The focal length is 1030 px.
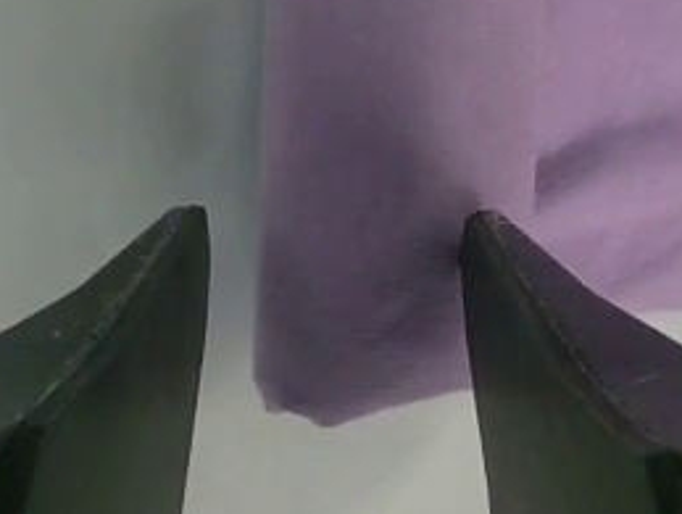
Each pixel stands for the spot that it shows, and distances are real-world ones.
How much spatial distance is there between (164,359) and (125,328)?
0.012m

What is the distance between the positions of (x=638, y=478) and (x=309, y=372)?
10.1 cm

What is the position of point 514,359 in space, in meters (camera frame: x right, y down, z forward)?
(0.017, 0.010, 0.105)

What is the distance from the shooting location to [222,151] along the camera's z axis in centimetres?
16.5

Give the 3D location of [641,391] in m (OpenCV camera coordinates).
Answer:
(0.024, 0.011, 0.085)

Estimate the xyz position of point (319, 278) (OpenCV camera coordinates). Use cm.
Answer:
(-0.3, 0.3, 15.8)

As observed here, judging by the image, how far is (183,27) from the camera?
0.157 metres

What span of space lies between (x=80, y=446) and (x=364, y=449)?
114 mm

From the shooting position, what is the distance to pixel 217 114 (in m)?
0.163

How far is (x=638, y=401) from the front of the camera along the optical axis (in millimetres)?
82

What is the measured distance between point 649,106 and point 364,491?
0.292 ft

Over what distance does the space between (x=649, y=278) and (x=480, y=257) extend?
91 mm

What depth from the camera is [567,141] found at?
18.6 centimetres

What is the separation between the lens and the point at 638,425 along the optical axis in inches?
2.98

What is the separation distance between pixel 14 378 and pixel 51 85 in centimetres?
7.4

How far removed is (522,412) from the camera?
10.2 cm

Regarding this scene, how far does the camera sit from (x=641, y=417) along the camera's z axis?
0.254ft

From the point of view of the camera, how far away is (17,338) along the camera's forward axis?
0.098 metres
